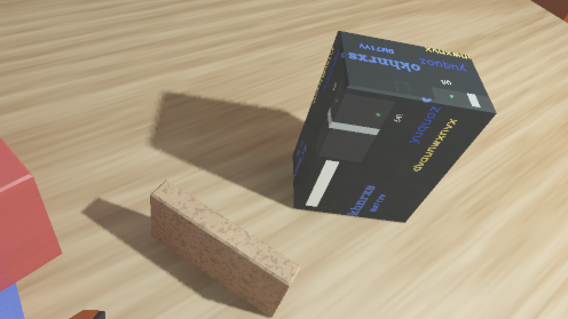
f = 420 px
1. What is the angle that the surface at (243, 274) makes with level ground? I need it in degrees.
90 degrees
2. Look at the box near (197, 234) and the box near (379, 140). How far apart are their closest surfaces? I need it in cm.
4.2 cm
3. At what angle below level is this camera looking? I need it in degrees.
48 degrees
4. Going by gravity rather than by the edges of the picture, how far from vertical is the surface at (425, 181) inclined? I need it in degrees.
0 degrees
